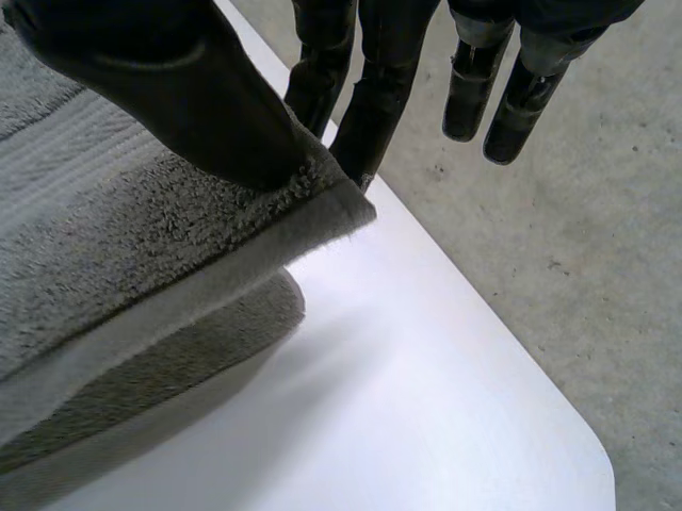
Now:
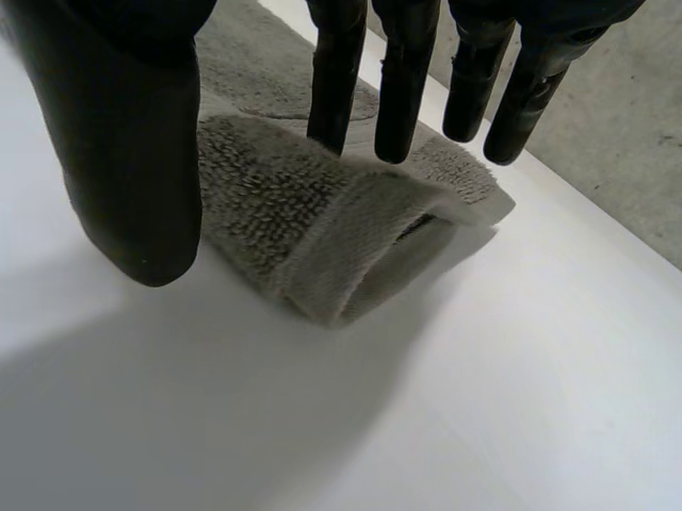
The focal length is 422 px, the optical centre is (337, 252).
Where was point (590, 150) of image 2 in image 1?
[493, 260]
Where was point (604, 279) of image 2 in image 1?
[461, 395]
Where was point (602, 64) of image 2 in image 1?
[511, 186]
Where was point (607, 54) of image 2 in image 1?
[515, 179]
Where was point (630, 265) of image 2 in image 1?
[498, 380]
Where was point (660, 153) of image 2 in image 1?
[549, 276]
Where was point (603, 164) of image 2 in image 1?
[502, 274]
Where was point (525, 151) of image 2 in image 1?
[437, 249]
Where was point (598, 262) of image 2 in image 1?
[462, 376]
